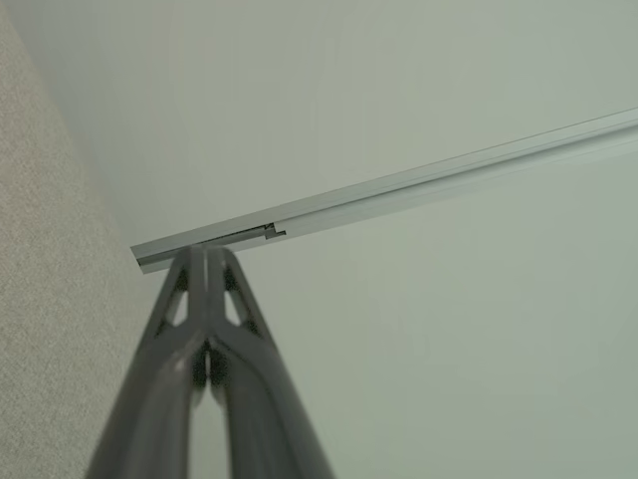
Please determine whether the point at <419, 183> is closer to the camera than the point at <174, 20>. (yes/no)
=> no
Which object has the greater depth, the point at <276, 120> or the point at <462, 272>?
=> the point at <462, 272>
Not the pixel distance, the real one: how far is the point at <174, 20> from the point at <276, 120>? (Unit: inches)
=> ~7.8 in
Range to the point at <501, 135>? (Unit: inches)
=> ~30.9 in
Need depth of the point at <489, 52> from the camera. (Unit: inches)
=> ~28.0 in
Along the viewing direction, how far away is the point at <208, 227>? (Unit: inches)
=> ~31.0 in
